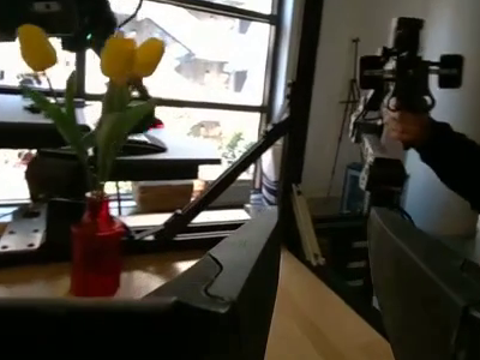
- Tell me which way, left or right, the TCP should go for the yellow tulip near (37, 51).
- Left
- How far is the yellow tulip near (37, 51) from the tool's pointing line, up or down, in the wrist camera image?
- Up 0.016m
